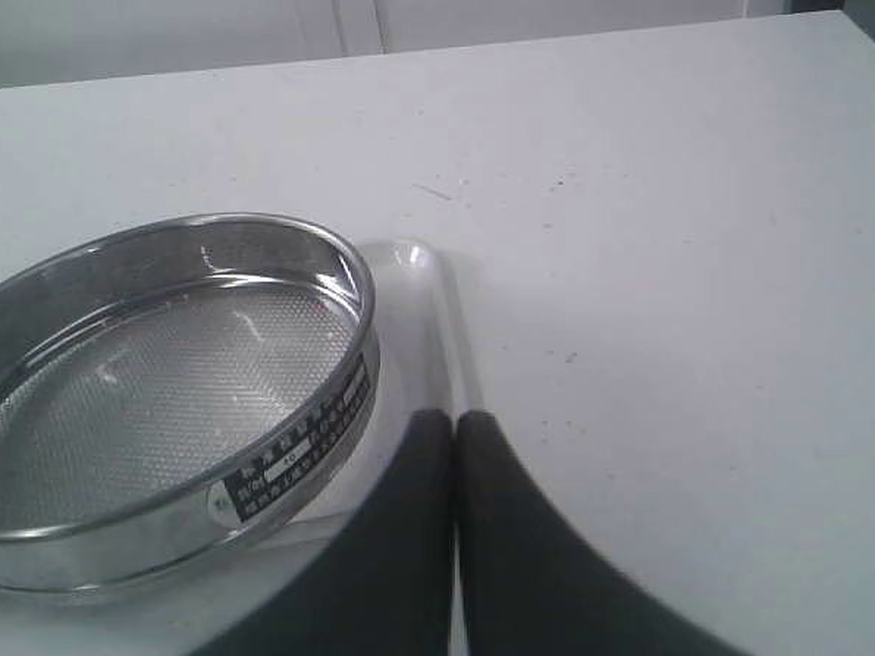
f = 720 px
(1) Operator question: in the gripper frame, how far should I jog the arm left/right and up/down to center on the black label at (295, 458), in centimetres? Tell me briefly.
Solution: Go 5.6 centimeters left and 8.6 centimeters down.
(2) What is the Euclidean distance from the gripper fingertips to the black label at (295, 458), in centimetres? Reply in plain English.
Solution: Distance from the fingertips to the black label at (295, 458): 16.5 centimeters.
